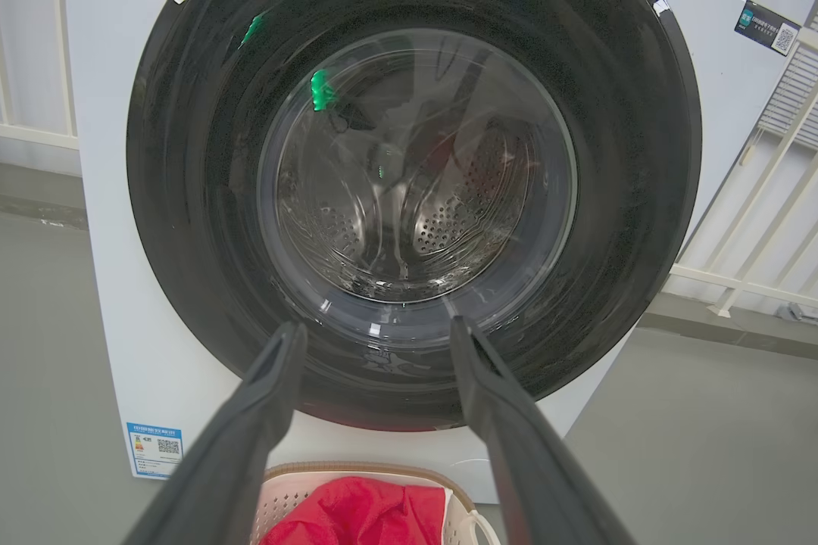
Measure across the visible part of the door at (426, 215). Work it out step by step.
True size ≈ 44.5 cm
Edges: (133, 215), (690, 215)
Apparent size = 690 - 133 = 557 px
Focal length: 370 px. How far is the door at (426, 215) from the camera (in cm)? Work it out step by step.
Distance = focal length × true size / apparent size = 370 × 44.5 / 557 = 29.6 cm
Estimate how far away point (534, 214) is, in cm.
35.1
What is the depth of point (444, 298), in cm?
40.8
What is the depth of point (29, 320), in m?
0.669
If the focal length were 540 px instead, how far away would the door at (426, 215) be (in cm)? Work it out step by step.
Distance = focal length × true size / apparent size = 540 × 44.5 / 557 = 43.1 cm
